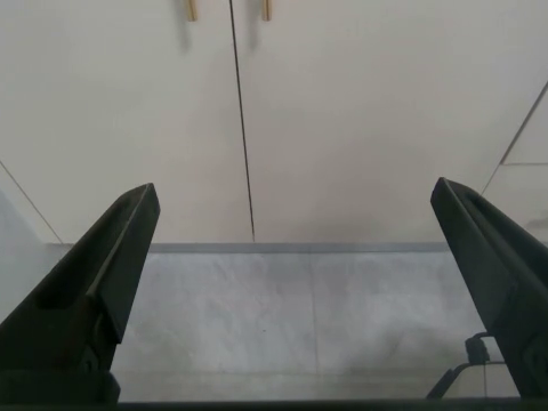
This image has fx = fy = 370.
<question>Which is nearer to us in this shot, the point at (462, 307) or the point at (82, 135)? Reply in plain English.</question>
<answer>The closer one is the point at (82, 135).</answer>
<question>Depth of the point at (383, 120) from the viewer? Reply in plain English.</question>
<answer>Depth: 525 millimeters.</answer>
<question>Let me know the depth of the point at (438, 361). Reply in plain English.</question>
<answer>Close to 677 millimeters.</answer>
<question>Estimate the camera's range to the point at (212, 104). Reply in plain English.</question>
<answer>It's 501 millimeters away.</answer>
<question>hey which is further back, the point at (59, 98) or the point at (360, 360)
Reply in plain English.</question>
<answer>Looks like the point at (360, 360).</answer>
<question>Q: distance between the point at (462, 307) and the point at (383, 120)? Reply in plain English.</question>
<answer>457 millimeters or so.</answer>
<question>If I drew a straight line from the point at (59, 98) to the point at (438, 361), how long would it be? Reply in plain English.</question>
<answer>It's about 746 millimeters.</answer>
